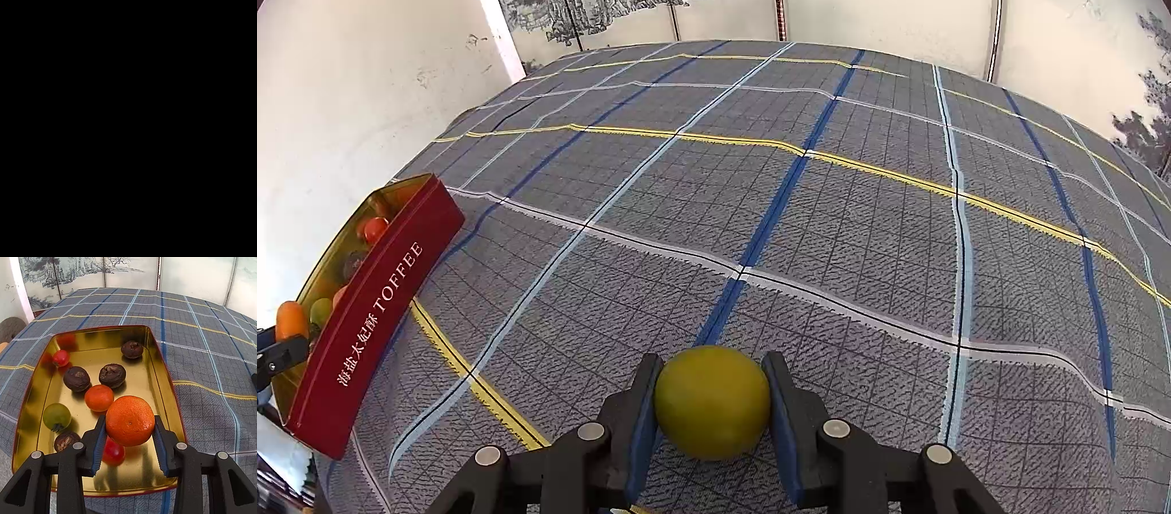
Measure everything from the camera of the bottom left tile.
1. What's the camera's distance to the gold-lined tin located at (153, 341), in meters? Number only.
0.213
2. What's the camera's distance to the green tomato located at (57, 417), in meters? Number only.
0.147
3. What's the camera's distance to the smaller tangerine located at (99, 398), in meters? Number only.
0.166
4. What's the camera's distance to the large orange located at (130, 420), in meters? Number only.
0.093
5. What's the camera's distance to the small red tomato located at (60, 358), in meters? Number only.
0.220
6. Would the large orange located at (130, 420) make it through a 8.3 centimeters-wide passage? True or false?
true
